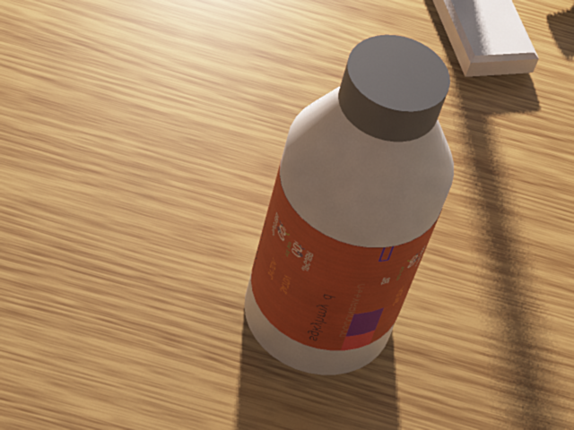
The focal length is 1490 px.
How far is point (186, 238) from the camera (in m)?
0.524
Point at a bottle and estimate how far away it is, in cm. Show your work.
Position in the image: (352, 210)
Endpoints: (274, 182), (434, 226)
Span in the image = √((434 - 274)² + (226 - 182)²) = 166 px
Actual span ≈ 5.1 cm
Distance from the camera = focal length · actual span / span in the image = 1490 · 5.1 / 166 = 45.8 cm
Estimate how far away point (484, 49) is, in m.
0.594
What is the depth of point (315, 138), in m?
0.436
